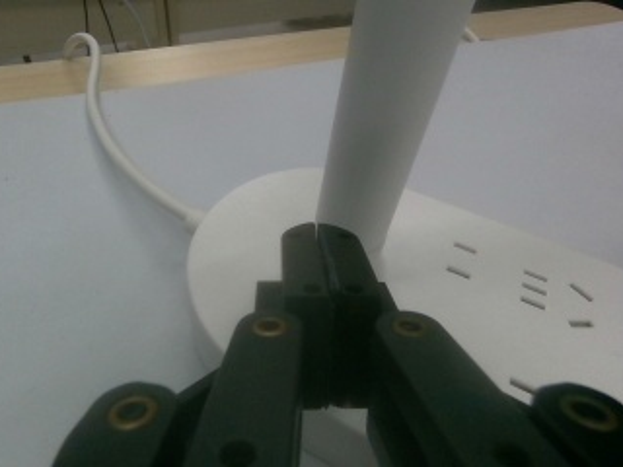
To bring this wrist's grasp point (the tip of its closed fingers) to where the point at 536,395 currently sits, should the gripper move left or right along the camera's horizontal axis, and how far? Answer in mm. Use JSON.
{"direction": "right", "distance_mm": 34}

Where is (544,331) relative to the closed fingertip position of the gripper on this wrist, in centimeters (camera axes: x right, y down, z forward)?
(7.1, 2.2, 2.0)

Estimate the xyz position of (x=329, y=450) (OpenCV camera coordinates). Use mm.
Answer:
(4, 50, 98)

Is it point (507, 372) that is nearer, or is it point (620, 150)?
point (507, 372)

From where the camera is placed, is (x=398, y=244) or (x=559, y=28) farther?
(x=559, y=28)

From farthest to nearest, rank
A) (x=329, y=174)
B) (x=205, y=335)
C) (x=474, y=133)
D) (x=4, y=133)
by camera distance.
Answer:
(x=474, y=133) > (x=4, y=133) > (x=205, y=335) > (x=329, y=174)

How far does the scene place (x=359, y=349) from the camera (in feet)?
0.266

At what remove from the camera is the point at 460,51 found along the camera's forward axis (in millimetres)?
349

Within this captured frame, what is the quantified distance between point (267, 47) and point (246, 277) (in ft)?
0.926

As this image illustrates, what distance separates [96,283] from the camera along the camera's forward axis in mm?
157

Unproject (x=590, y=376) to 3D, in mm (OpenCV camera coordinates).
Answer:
(78, 40, 125)

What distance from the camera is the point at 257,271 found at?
0.438 ft

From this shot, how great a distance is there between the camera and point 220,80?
10.82 inches

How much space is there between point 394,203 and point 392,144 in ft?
0.043

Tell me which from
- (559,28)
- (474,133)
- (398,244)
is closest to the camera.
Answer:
(398,244)

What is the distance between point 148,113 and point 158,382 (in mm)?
166

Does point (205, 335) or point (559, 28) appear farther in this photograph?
point (559, 28)

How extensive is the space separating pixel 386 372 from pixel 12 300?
14.5 centimetres

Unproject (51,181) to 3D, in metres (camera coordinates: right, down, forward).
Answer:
(-0.124, -0.025, 0.191)

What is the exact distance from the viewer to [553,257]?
0.514 ft

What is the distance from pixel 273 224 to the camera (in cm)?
15.0

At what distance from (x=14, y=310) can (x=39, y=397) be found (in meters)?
0.038

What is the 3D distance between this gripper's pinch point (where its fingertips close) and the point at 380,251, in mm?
37

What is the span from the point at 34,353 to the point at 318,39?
1.105 ft

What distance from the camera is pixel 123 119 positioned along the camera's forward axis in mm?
234

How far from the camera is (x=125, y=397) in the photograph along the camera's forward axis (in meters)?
0.058

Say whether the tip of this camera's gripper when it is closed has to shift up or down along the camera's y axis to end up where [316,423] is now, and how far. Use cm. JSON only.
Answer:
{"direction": "down", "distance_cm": 3.4}
